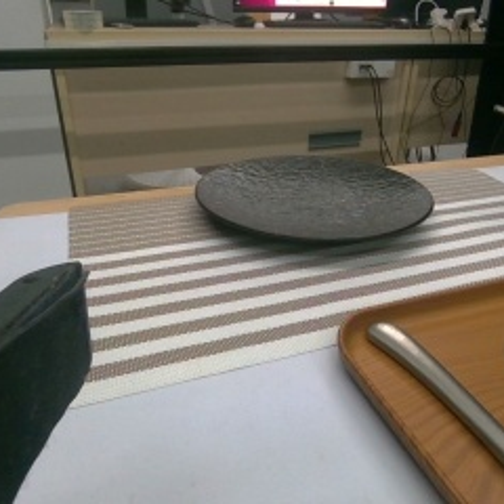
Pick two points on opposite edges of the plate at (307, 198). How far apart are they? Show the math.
True size ≈ 20.1 cm
Opposite edges: (196, 198), (431, 198)
Size in the image = 431 - 196 = 235 px
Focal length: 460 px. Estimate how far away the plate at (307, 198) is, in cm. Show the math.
Depth = focal length * true size / size in the image = 460 * 20.1 / 235 = 39.3 cm
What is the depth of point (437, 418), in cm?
20.0
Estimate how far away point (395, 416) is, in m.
0.190
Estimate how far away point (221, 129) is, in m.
1.489
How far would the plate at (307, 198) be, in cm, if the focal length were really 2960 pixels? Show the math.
Depth = focal length * true size / size in the image = 2960 * 20.1 / 235 = 253.2 cm
